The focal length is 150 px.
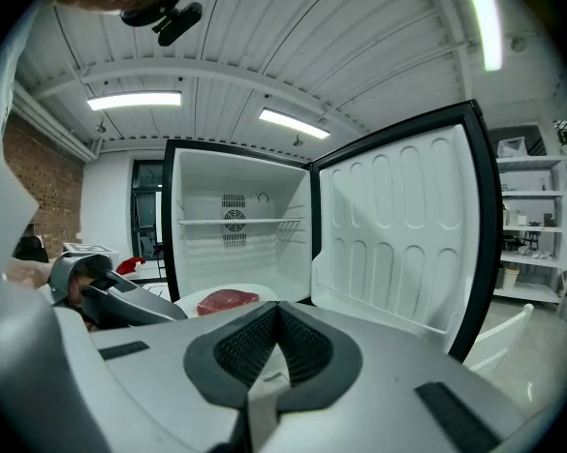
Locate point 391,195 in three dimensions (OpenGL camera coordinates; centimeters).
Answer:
(21.1, 6.3, -25.1)

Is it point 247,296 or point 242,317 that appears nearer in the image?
point 242,317

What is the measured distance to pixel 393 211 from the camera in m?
0.248

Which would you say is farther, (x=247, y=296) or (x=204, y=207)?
(x=204, y=207)

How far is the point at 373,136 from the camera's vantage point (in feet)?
0.846

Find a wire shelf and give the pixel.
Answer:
[241,221]

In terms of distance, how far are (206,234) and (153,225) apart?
3381 millimetres

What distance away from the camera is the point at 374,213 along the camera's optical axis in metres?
0.284

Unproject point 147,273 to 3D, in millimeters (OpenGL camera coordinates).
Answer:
(-2301, -786, -1873)

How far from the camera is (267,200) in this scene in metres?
0.610

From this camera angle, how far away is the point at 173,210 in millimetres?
258

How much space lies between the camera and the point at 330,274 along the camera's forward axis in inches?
15.11

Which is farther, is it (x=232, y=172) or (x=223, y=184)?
(x=223, y=184)

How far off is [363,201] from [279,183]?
311mm

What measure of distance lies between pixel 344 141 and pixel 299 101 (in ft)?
5.903

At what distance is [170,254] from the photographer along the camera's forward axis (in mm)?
253

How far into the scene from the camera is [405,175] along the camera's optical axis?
0.221 m

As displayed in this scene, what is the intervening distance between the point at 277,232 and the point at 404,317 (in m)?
0.501
